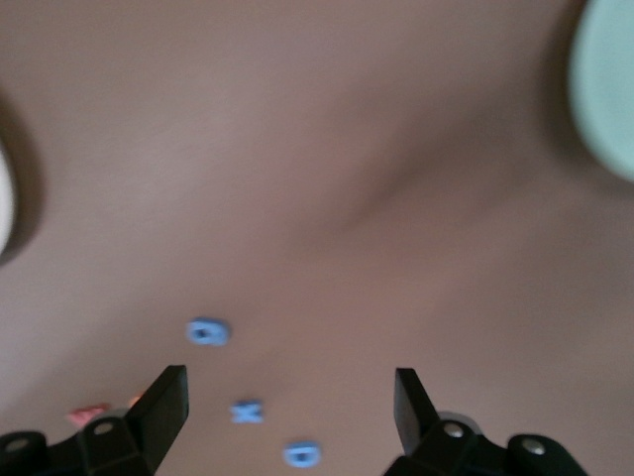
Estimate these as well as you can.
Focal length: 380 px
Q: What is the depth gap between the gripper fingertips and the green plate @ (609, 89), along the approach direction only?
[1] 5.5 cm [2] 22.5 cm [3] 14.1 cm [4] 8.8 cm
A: 3
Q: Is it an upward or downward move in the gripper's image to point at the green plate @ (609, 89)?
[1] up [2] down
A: 1
